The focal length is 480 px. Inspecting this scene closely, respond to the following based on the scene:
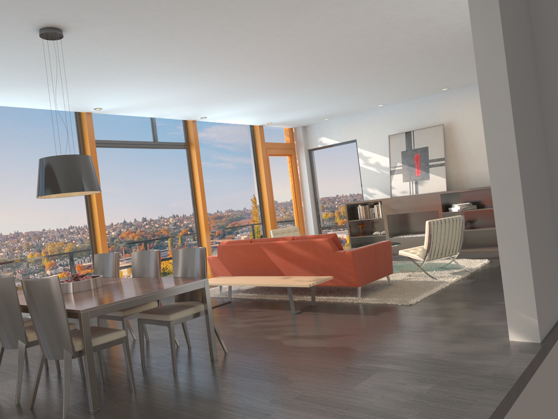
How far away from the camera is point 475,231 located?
9.34 meters

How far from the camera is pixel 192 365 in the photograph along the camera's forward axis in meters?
4.12

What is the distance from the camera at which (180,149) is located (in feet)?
31.1

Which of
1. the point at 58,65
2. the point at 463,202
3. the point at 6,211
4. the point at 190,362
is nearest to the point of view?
the point at 190,362

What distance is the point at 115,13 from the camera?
4320 millimetres

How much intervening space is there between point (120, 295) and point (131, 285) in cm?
54

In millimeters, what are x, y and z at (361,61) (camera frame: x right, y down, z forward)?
(1162, -2023, 6802)

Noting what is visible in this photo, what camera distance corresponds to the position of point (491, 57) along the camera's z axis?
3.71m

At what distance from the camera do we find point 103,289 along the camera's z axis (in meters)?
4.28

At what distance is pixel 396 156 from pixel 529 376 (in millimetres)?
7354

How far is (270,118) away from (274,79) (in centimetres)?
304

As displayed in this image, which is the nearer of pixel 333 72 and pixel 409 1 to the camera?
pixel 409 1

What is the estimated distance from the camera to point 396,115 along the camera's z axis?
1038cm

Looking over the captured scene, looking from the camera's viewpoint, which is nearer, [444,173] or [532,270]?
[532,270]

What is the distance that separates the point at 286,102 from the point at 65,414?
6.78m

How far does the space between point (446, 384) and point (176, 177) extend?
23.4 ft

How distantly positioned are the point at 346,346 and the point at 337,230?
24.9ft

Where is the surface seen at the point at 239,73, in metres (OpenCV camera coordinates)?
(-0.54, -1.82, 6.67)

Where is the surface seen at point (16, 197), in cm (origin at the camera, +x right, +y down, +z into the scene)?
(-384, -11, 708)

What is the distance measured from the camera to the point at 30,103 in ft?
22.6

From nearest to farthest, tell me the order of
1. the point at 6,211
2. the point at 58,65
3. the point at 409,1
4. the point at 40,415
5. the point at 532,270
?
1. the point at 40,415
2. the point at 532,270
3. the point at 409,1
4. the point at 58,65
5. the point at 6,211

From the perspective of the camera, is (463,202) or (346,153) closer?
(463,202)

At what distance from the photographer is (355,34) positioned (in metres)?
5.64
